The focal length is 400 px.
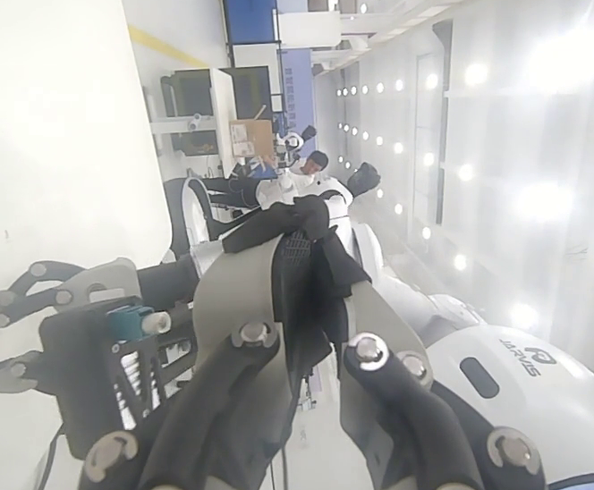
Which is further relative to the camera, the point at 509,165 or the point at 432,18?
the point at 432,18

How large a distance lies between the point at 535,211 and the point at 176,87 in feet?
14.02

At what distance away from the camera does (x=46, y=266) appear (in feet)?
0.83

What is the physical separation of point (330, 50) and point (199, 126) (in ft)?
15.20

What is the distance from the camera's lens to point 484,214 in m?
5.57

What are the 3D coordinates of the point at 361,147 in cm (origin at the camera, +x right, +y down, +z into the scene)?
(113.3, -165.5, 669.0)

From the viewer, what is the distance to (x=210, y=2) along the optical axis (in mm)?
5104

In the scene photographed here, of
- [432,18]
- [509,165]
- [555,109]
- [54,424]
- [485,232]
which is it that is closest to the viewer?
[54,424]

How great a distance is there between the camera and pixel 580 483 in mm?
358

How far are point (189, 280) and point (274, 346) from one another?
0.19 metres

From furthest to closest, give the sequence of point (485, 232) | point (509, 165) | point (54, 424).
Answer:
point (485, 232), point (509, 165), point (54, 424)

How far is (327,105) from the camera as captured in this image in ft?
21.60

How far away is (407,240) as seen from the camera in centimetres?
671.8

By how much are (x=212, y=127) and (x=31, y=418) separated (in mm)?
2138

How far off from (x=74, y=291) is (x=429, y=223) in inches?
265.61

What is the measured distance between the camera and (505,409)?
41.7 centimetres

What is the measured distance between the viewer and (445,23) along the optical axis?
5.89 meters

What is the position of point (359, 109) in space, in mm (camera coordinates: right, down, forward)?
(1069, -2249, 6583)

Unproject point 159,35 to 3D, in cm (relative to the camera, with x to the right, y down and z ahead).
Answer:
(-100.8, -156.8, 307.7)

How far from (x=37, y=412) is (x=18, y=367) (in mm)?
212

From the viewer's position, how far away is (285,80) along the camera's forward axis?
19.514 ft

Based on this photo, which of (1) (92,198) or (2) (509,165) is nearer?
(1) (92,198)

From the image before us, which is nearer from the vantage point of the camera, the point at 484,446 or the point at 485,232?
the point at 484,446
